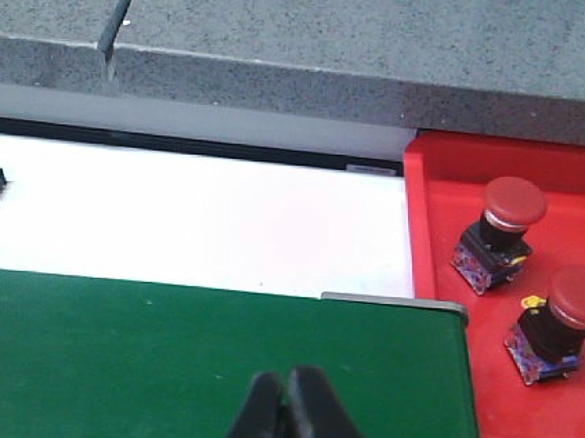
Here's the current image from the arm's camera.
Figure out whether pixel 87,303 or pixel 138,126 is nearer the camera. Reply in plain English.
=> Depth-wise, of pixel 138,126 and pixel 87,303, the nearer is pixel 87,303.
Camera-to-pixel 393,315 range? Reply in plain English.
=> From the lens, pixel 393,315 is about 354 mm away.
In three-dimensional space, how far apart are pixel 163,430 and pixel 138,126? Reply in plain English.
=> As the crow flies, pixel 163,430 to pixel 138,126 is 284 mm.
Which is farther from the spot the photo was taken from, pixel 130,395 or pixel 278,96? Reply in plain English.
=> Between pixel 130,395 and pixel 278,96, the one lying at greater depth is pixel 278,96.
what is distance of pixel 163,430 to the camera
Reply in plain English.
=> From the lens, pixel 163,430 is about 304 mm away.
What distance separates pixel 4,235 from the camera? Reply in plain English.
=> Pixel 4,235 lies at roughly 461 mm from the camera.
